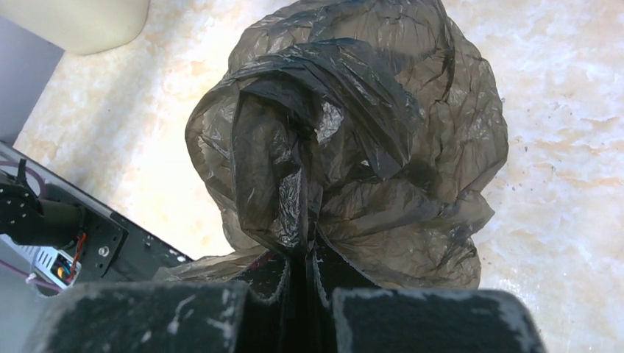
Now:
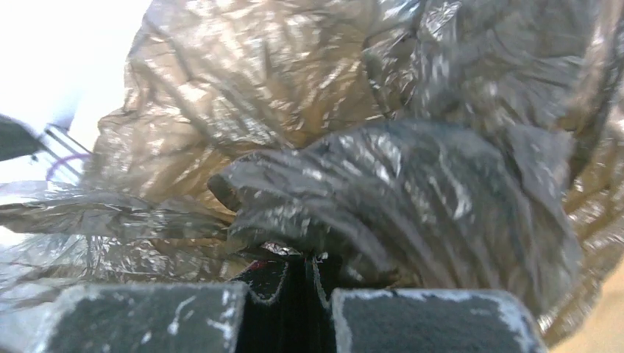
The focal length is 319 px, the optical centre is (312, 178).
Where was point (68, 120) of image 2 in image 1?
[14, 132]
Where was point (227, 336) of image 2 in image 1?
on the gripper
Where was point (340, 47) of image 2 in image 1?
out of view
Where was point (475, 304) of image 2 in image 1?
on the gripper
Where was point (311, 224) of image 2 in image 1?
moved
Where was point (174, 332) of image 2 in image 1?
on the gripper
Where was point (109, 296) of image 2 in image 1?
on the gripper
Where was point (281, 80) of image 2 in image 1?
out of view
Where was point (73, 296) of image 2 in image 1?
on the gripper
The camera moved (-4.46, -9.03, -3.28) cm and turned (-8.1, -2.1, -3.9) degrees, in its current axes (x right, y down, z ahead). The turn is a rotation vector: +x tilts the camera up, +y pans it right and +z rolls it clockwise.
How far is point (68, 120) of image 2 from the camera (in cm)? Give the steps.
Match in image 1: (14, 132)
Lens distortion: small
With the camera's turn undone = (14, 132) rotated by (8.1, 2.1, 3.9) degrees = (31, 67)
Shift in y = 67 − 120 = -53 px
Pixels from centre = 67 − 178 = -111 px
Depth = (focal length × move down − pixels from centre × move ahead) ÷ shift = (319 × (-9.03) − (-111) × (-3.28)) ÷ (-53) = (-2880.57 − 364.08) ÷ (-53) = -3244.65 ÷ (-53) = 61.2 cm
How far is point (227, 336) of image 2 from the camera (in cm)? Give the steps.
Match in image 1: it moves with the camera, so can't triangulate
Estimated depth ≈ 3.2 cm
